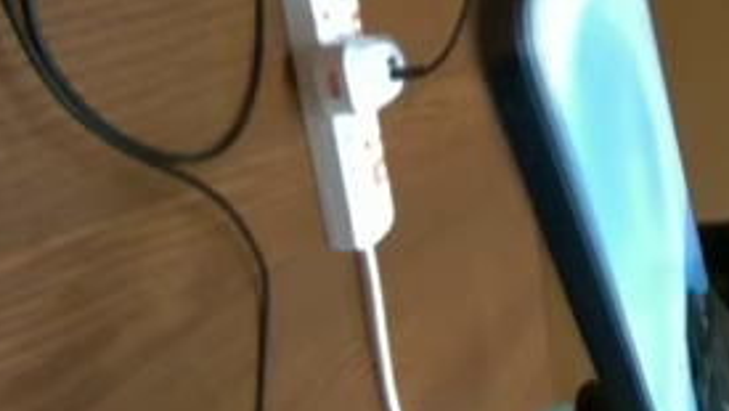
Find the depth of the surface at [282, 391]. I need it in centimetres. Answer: 60.8 cm.
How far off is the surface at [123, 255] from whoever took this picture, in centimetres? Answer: 49.3 cm.
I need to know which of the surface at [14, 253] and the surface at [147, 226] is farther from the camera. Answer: The surface at [147, 226].
